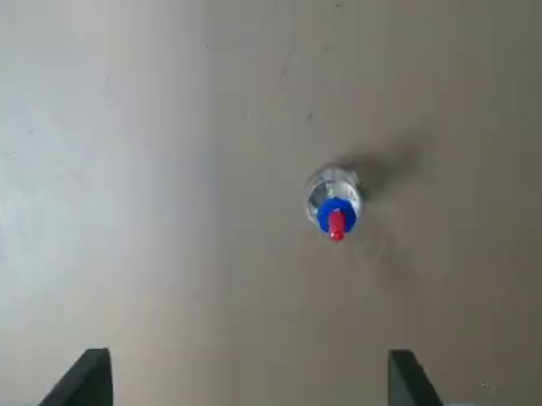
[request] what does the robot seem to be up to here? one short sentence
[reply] It looks like the open gripper is above a small bottle, possibly about to pick it up.
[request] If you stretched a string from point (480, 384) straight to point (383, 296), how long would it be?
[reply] 179 millimeters
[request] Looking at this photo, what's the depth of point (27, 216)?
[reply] 559 millimeters
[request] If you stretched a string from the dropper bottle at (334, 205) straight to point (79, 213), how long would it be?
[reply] 310 millimeters
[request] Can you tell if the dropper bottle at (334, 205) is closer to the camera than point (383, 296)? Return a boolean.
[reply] true
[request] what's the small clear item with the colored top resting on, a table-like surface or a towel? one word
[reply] surface
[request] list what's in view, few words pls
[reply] small clear bottle with blue and red top, plain surface, two dark gripper fingers
